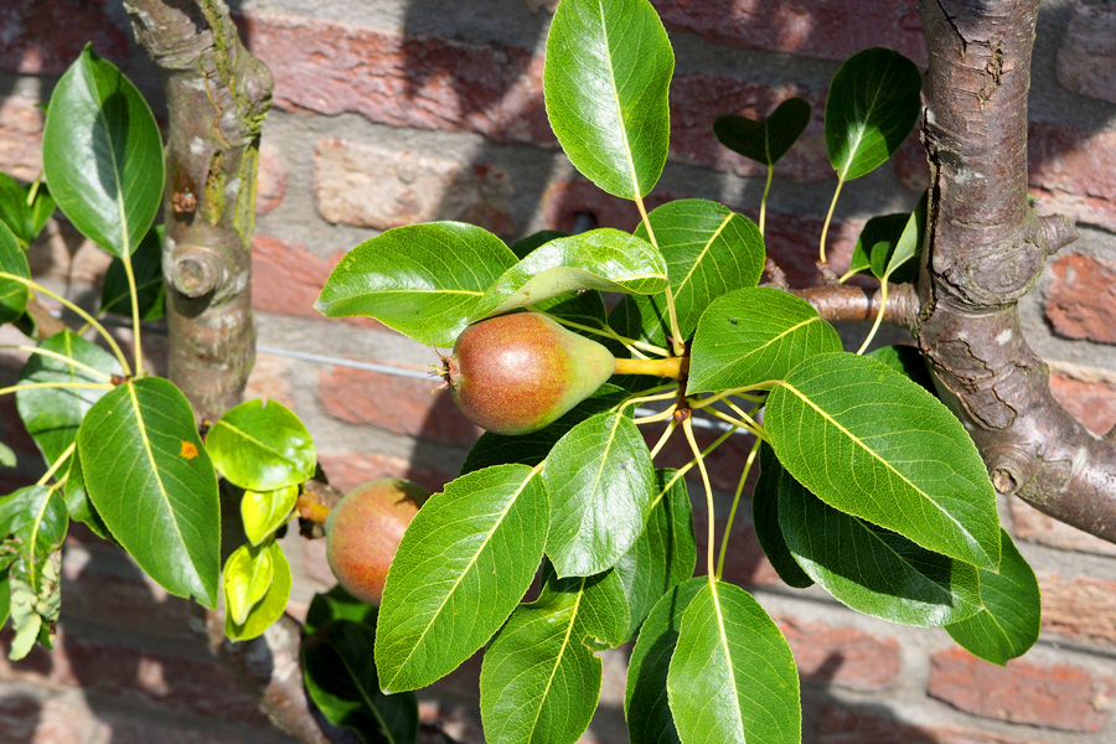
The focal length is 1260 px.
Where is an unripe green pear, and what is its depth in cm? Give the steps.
Location: (523, 371)
Edges: (445, 380), (615, 362)
Span in the image = √((615 − 445)² + (380 − 362)²) = 171 px
Physical span ≈ 5.7 cm
Depth = focal length × physical span / span in the image = 1260 × 5.7 / 171 = 42.0 cm
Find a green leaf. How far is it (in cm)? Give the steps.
Location: (885, 454)
Edges: (786, 380), (997, 538)
Span in the image = √((997 − 786)² + (538 − 380)²) = 264 px
Physical span ≈ 8.7 cm
Depth = focal length × physical span / span in the image = 1260 × 8.7 / 264 = 41.5 cm
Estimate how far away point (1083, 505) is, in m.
0.504
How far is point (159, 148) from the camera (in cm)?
57.2
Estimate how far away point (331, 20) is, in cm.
66.7
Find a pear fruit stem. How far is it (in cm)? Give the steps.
Location: (655, 367)
Edges: (616, 367), (688, 366)
Span in the image = √((688 − 616)² + (367 − 366)²) = 72 px
Physical span ≈ 2.7 cm
Depth = focal length × physical span / span in the image = 1260 × 2.7 / 72 = 47.2 cm
